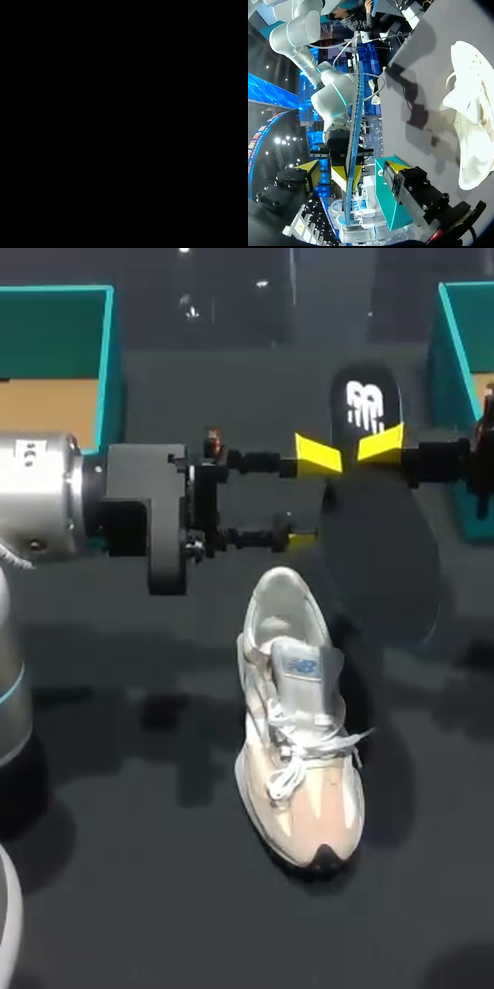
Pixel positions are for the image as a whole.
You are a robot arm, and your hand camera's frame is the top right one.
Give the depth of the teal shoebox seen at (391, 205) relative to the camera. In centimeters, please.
53.2
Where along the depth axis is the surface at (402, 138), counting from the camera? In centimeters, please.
59.3
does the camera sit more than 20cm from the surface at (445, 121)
yes
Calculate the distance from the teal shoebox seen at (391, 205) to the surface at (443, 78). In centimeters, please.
71.3
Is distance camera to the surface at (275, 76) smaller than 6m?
yes
